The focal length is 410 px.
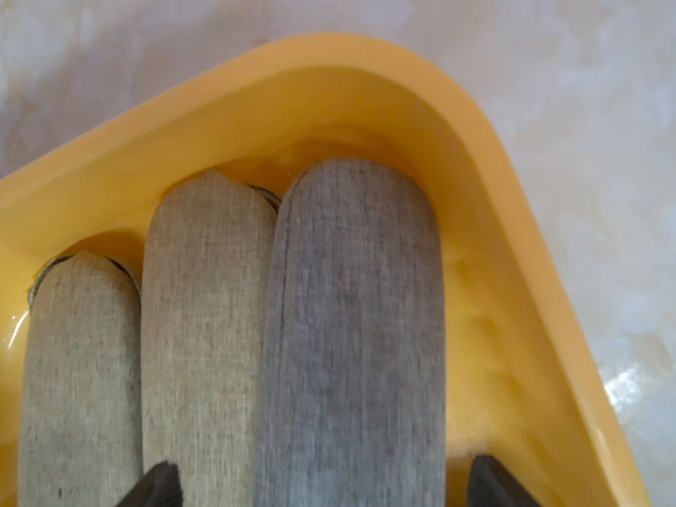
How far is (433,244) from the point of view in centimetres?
14.1

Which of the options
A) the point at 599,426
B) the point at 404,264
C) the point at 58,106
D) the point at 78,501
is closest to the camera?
the point at 599,426

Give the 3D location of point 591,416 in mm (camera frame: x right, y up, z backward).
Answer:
(62, -37, -101)

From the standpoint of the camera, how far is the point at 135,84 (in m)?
0.193

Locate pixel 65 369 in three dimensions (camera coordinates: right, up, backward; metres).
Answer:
(-0.112, -0.044, -0.164)

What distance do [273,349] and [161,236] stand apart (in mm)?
61

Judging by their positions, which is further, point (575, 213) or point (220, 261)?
point (575, 213)

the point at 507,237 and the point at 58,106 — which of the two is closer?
the point at 507,237

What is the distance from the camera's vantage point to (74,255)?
176mm

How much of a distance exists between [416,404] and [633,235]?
11.7 cm

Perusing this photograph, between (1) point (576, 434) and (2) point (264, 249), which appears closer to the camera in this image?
(1) point (576, 434)

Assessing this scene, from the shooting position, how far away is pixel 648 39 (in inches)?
6.49

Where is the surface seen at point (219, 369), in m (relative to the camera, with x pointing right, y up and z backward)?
(-0.043, -0.039, -0.147)

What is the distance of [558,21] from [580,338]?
0.427ft

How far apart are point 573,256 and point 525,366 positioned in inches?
2.44

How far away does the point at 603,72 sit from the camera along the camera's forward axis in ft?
0.549

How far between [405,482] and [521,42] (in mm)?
162

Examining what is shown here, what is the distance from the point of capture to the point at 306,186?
13.6 cm

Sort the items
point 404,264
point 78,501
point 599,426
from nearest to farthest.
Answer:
point 599,426
point 404,264
point 78,501

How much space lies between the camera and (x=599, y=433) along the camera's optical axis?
3.98 inches

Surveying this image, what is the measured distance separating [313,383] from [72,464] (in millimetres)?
115

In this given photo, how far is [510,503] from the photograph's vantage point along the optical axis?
8.4cm

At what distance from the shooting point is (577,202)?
0.561 ft
